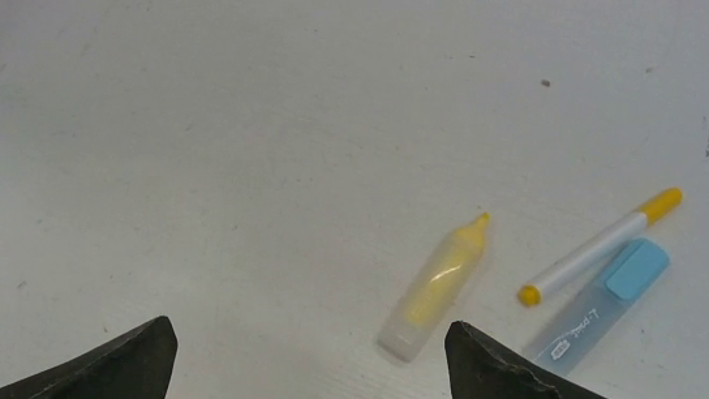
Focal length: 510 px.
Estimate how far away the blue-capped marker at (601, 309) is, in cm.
27.2
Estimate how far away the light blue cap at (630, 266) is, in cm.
26.1
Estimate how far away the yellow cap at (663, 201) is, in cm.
31.9
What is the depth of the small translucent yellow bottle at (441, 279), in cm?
31.6
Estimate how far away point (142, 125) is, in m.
0.362
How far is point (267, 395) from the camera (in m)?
0.285
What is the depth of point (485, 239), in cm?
31.4
